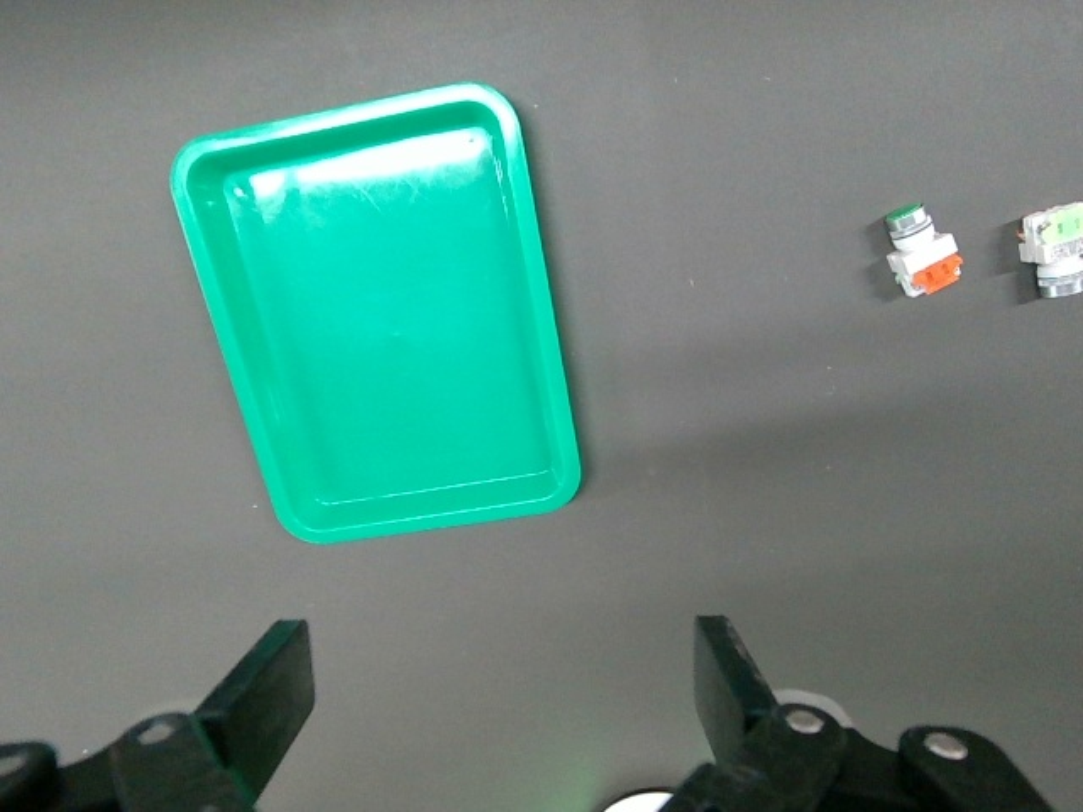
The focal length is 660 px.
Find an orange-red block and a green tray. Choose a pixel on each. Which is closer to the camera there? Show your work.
Orange-red block: at (923, 254), depth ≈ 47.1 cm
Green tray: at (381, 322), depth ≈ 53.5 cm
Depths: 47.1 < 53.5
Closer to the camera: orange-red block
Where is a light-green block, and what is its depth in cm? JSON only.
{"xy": [1058, 246], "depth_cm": 46.3}
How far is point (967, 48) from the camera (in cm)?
45.5
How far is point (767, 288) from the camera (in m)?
0.511
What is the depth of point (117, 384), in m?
0.564
